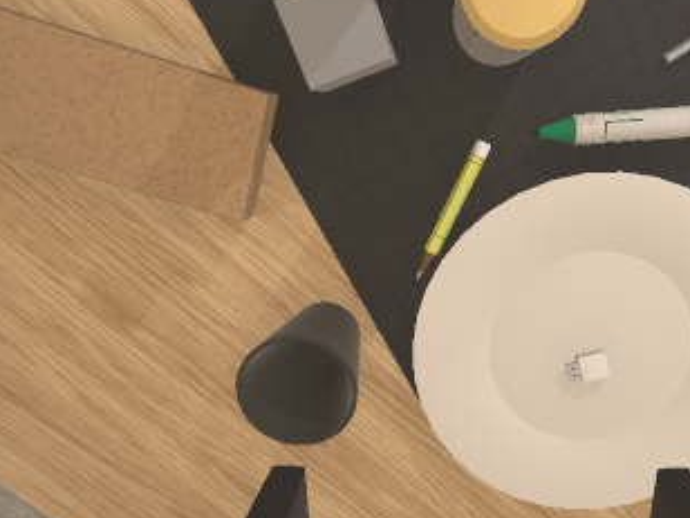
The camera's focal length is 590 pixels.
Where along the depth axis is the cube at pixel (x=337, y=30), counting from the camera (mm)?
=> Maybe 329 mm.
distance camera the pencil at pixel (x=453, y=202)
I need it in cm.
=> Its depth is about 38.0 cm.
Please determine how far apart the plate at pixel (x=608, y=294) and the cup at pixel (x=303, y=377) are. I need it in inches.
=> Somewhere around 8.6 in.
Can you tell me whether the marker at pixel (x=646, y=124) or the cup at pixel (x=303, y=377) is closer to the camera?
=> The marker is in front.
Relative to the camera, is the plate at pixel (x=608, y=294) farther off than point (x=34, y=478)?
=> no
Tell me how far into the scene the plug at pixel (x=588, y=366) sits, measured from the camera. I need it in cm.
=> It's about 38.8 cm away.
